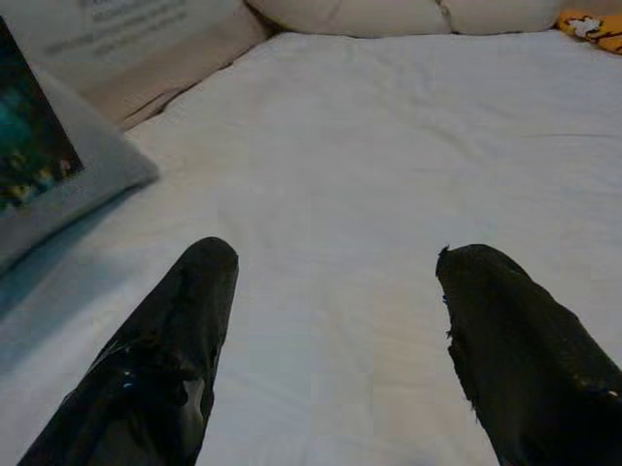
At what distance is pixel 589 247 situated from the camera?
0.338 meters

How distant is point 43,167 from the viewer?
0.809 ft

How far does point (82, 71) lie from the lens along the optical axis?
1.900 ft

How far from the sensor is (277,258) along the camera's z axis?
1.108 ft

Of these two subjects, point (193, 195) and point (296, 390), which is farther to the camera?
point (193, 195)

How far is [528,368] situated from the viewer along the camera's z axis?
0.065 meters

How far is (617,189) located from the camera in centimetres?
40.4

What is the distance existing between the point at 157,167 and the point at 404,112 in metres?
0.357

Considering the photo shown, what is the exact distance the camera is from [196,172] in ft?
1.556

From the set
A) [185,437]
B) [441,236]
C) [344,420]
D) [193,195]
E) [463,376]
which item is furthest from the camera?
[193,195]

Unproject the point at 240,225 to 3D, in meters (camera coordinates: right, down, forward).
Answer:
(-0.067, -0.005, 0.384)

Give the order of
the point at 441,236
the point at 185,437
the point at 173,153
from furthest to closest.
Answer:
1. the point at 173,153
2. the point at 441,236
3. the point at 185,437

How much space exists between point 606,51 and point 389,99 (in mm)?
496

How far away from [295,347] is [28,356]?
0.602 ft

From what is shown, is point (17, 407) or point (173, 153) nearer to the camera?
point (17, 407)

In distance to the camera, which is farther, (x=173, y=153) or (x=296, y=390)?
(x=173, y=153)

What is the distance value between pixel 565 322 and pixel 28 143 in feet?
0.920

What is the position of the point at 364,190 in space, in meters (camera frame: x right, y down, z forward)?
(0.059, -0.042, 0.422)

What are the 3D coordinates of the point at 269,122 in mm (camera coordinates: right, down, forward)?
(-59, -159, 581)

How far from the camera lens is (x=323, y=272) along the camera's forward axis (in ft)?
1.057

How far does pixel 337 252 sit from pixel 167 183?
23.0cm

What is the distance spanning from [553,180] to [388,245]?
21.7 centimetres

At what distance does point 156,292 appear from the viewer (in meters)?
0.075
